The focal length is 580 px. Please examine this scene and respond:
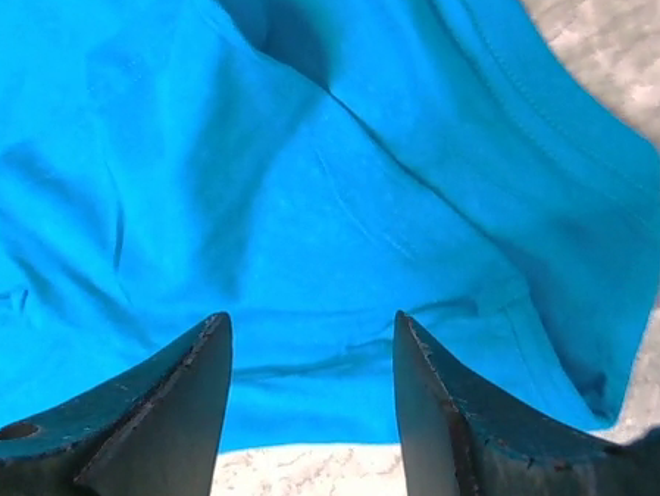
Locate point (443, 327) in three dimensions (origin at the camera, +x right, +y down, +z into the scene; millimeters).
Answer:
(41, 28, 207)

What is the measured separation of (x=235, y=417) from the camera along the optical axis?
242mm

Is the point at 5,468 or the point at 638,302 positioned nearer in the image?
the point at 5,468

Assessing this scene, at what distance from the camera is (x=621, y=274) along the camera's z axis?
7.27 inches

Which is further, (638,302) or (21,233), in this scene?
(21,233)

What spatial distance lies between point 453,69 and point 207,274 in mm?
118

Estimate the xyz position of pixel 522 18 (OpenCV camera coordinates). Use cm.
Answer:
(6.0, -7.2, 18.1)

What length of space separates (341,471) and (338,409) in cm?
3.2

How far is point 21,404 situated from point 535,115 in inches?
10.75

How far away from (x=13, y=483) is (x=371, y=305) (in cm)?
16.8

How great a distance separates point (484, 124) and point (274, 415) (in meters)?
0.14

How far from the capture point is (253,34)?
7.63 inches

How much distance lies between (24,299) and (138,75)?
4.95 inches

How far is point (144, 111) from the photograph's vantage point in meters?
0.23

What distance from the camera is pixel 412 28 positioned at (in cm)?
19.0

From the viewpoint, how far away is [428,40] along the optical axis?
0.622 feet

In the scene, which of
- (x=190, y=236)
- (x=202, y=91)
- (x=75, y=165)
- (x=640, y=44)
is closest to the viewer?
(x=640, y=44)

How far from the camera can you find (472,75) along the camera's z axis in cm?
18.7

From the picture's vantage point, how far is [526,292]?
196mm

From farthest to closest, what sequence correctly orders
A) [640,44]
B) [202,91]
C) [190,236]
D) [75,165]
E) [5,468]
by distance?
[75,165] > [190,236] > [202,91] > [640,44] > [5,468]

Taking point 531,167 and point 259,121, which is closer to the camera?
point 531,167

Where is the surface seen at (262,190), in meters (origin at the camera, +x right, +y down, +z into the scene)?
(-0.025, -0.022, 0.219)

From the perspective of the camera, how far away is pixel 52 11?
238 mm
